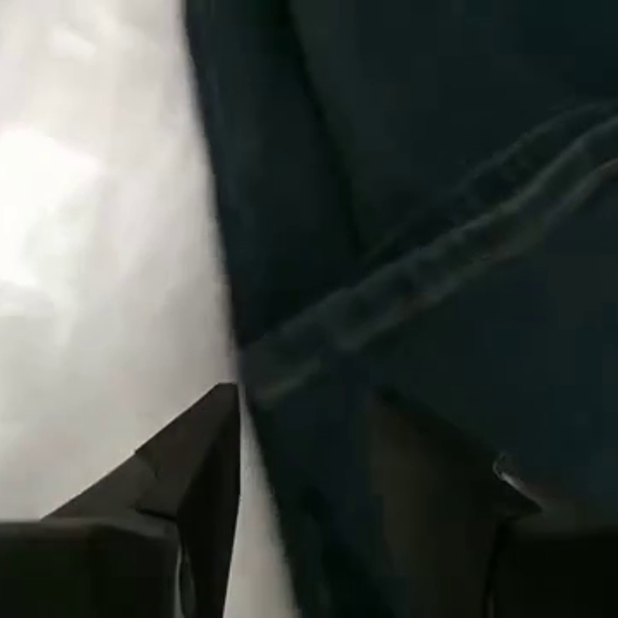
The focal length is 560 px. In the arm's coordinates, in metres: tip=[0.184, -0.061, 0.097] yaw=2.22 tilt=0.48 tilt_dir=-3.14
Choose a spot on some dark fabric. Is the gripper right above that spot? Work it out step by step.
Dark fabric: at (507, 260)
Where the gripper would land: (201, 375)
Offset right in the picture ≈ 0.099 m
Offset up in the picture ≈ 0.041 m
Picture right, in the arm's axes = (cos(yaw), sin(yaw)) = (cos(2.22), sin(2.22)) = (-0.605, 0.797)
Picture up, in the arm's axes = (-sin(yaw), cos(yaw)) = (-0.797, -0.605)
Move = offset right × picture right + offset up × picture up = 0.099 × (-0.605, 0.797) + 0.041 × (-0.797, -0.605) = (-0.093, 0.054) m
Target = tip + move = (0.184, -0.061) + (-0.093, 0.054) = (0.091, -0.007) m
Distance to move = √((-0.093)² + 0.054²) = 0.108 m
Lined up (within 0.02 m)? 0.108 ≥ 0.02, so no
